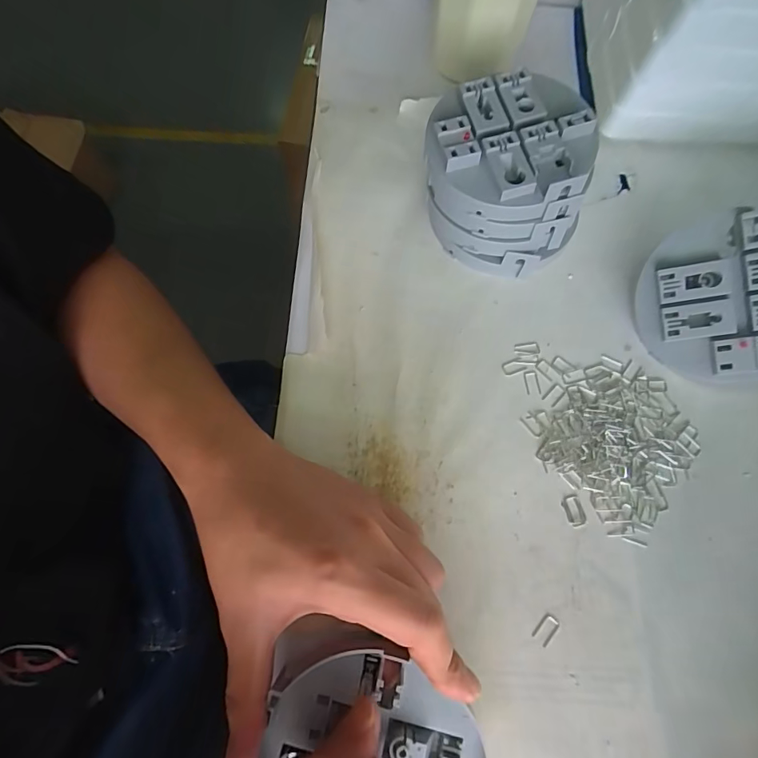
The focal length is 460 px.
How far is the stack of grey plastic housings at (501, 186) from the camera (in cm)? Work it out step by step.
Edges: (516, 71), (516, 276)
Real span ≈ 13.7 cm
Span in the image = 276 - 71 = 205 px
Depth = focal length · real span / span in the image = 460 · 13.7 / 205 = 30.7 cm
